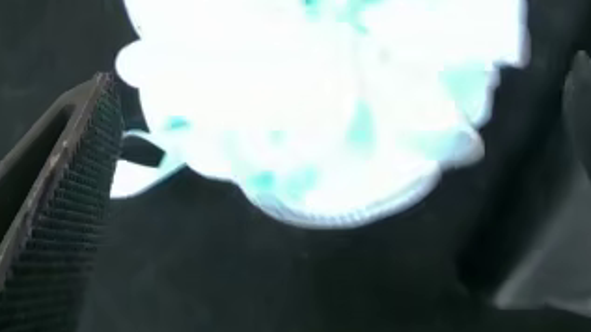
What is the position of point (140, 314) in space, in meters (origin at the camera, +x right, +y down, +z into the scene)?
(-0.072, 0.069, 0.289)

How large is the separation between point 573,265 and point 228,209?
0.495 ft

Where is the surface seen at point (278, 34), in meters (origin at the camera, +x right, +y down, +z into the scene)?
(-0.005, -0.041, 0.184)

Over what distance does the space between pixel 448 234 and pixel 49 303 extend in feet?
0.740

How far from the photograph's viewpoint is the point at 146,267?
11.19 inches

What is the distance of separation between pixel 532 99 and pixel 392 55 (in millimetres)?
121

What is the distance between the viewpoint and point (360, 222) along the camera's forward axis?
28.4 cm

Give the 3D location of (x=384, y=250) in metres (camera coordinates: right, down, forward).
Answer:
(0.042, 0.039, 0.287)

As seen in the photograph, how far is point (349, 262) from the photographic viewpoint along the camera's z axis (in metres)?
0.287

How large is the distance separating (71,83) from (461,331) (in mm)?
215

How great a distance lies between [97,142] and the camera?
0.109 meters

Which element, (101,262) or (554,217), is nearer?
(554,217)

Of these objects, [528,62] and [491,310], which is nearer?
[528,62]

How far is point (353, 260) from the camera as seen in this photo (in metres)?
0.287

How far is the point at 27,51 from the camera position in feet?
0.856

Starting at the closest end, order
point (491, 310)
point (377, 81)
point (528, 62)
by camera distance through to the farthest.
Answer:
point (377, 81), point (528, 62), point (491, 310)

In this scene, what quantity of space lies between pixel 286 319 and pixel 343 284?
0.032 m

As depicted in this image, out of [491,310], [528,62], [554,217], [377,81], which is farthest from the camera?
[491,310]

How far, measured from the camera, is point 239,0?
18.4 cm

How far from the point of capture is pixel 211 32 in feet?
0.616

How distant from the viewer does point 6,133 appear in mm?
269

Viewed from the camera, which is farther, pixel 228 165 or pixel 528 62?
pixel 528 62

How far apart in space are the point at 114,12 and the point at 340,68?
127 mm
